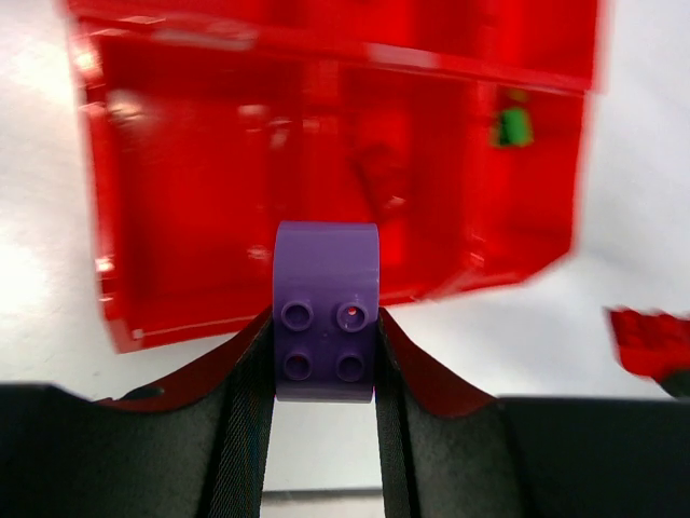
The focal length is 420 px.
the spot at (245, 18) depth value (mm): 264
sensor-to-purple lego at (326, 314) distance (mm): 120
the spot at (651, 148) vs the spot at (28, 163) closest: spot at (28, 163)
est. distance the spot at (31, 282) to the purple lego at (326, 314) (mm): 222
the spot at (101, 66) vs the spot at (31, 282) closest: spot at (101, 66)
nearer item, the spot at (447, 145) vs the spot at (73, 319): spot at (73, 319)
